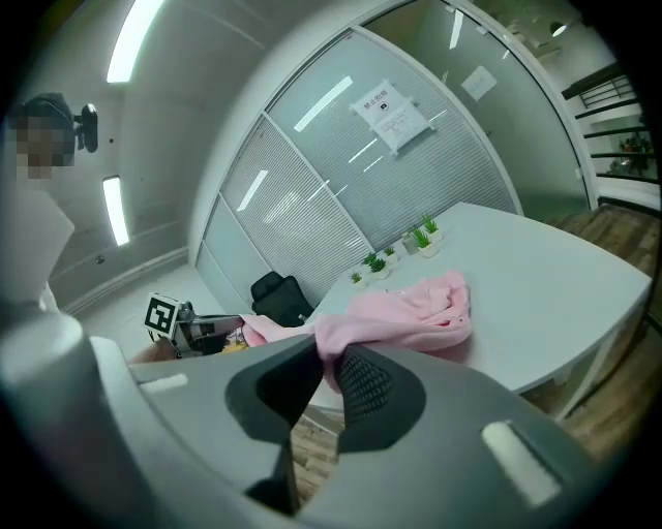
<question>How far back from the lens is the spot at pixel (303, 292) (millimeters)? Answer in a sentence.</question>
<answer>Looking through the camera, the spot at pixel (303, 292) is about 1693 millimeters away.</answer>
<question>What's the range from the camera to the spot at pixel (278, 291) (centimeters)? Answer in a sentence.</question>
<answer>Looking through the camera, the spot at pixel (278, 291) is about 149.6 centimeters away.</answer>
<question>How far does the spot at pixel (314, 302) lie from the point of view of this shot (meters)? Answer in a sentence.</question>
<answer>The spot at pixel (314, 302) is at a depth of 1.673 meters.</answer>
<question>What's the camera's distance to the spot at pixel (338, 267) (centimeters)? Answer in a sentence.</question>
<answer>The spot at pixel (338, 267) has a depth from the camera of 139.1 centimeters.</answer>
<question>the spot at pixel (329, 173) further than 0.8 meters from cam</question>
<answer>yes</answer>
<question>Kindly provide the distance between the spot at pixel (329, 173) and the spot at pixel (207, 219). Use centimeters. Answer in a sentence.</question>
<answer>Taking depth into account, the spot at pixel (329, 173) and the spot at pixel (207, 219) are 199.6 centimeters apart.</answer>
